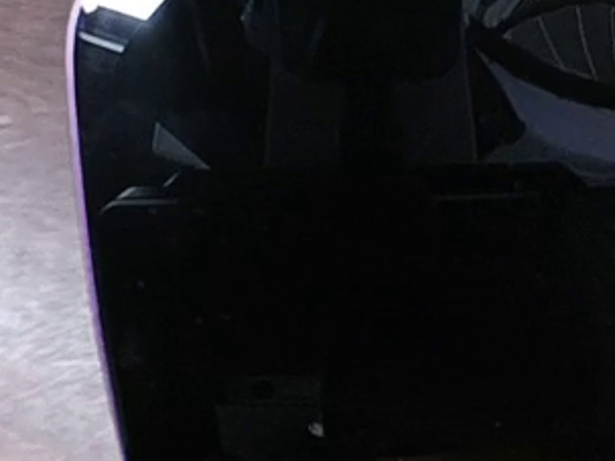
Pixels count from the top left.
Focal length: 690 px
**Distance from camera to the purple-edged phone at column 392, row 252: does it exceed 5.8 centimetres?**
Yes.

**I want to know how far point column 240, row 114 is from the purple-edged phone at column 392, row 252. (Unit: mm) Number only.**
23

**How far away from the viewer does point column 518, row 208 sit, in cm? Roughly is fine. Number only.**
8

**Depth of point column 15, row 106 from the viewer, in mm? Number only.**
133

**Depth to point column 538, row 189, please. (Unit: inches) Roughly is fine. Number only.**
3

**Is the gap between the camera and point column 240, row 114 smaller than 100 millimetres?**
Yes.

